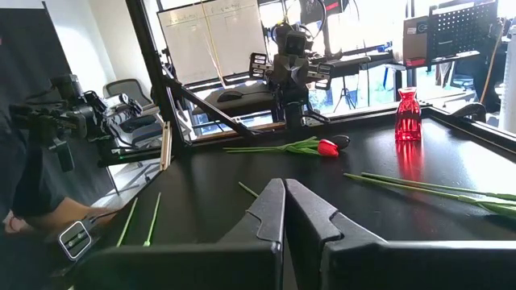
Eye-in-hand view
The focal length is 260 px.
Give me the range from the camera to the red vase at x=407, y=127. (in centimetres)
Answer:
57.6 cm
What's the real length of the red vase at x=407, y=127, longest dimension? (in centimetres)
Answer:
11.4 cm
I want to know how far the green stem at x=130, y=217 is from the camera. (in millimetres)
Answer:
490 mm
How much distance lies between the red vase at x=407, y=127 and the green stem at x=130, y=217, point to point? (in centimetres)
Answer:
60.1 cm
